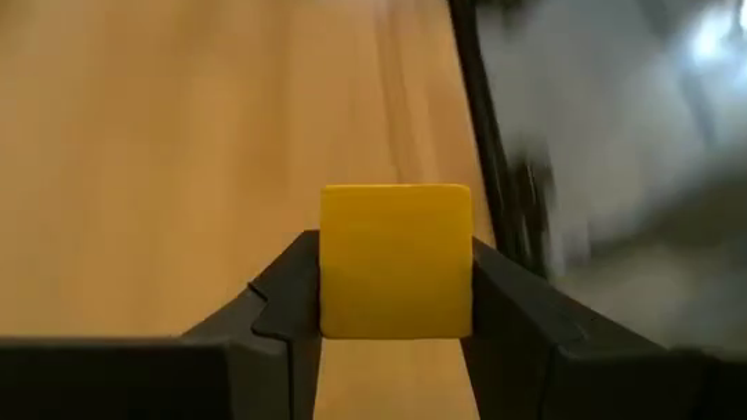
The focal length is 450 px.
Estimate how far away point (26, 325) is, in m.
0.295
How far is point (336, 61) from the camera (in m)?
0.466
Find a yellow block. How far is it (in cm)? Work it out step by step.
Location: (395, 227)
Edges: (319, 261), (471, 261)
Size in pixels = 471 - 319 = 152 px
Physical size: about 2.9 cm
Depth = focal length * physical size / size in pixels = 450 * 2.9 / 152 = 8.6 cm
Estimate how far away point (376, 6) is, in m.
0.518
